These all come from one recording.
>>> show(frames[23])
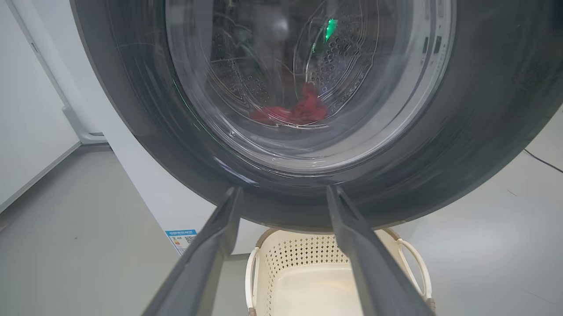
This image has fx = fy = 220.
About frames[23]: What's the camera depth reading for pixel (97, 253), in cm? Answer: 43.7 cm.
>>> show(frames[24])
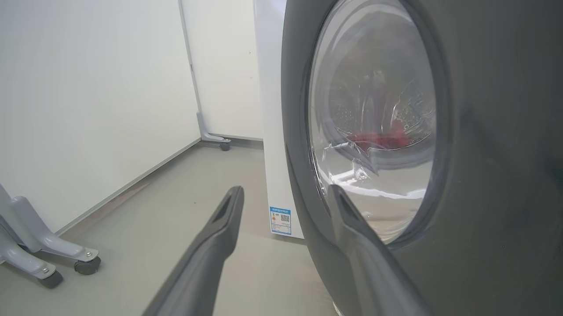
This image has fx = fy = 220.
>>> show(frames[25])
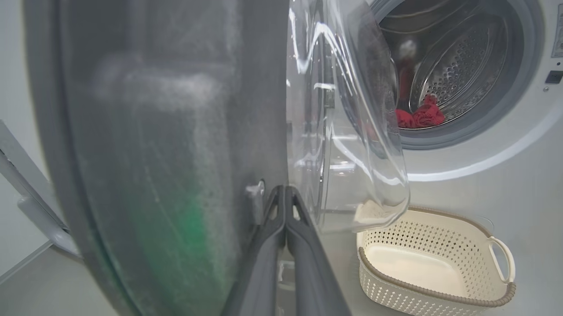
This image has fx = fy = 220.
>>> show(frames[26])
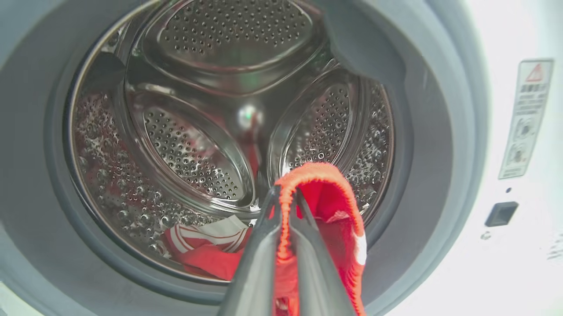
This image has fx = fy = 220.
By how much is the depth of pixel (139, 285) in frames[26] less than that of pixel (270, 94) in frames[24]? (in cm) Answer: 25.9 cm.
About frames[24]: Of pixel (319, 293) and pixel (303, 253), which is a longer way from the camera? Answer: Pixel (303, 253).
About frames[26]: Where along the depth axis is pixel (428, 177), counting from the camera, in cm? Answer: 13.2 cm.
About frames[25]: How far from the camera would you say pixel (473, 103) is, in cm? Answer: 41.5 cm.
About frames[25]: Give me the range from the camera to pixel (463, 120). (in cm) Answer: 43.1 cm.
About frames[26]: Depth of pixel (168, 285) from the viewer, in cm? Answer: 18.4 cm.
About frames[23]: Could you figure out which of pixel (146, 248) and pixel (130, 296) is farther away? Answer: Pixel (146, 248).
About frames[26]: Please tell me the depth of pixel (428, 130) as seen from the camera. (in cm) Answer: 12.3 cm.
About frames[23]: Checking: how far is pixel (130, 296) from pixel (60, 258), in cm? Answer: 17.6 cm.
